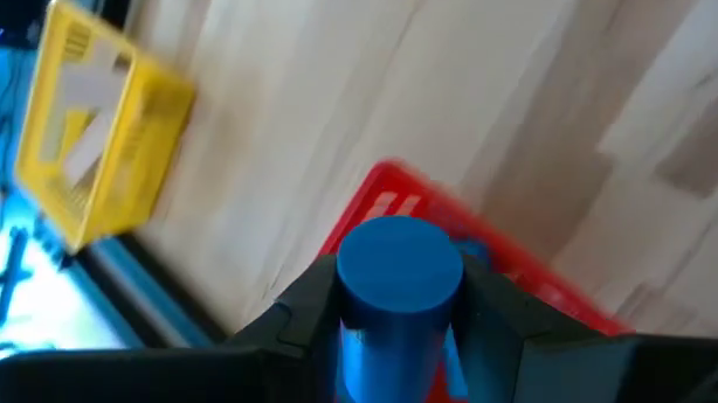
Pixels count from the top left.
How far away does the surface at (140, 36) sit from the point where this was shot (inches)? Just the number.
11.9

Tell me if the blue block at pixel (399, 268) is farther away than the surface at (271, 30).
nope

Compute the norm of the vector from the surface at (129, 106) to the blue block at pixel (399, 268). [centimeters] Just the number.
22.3

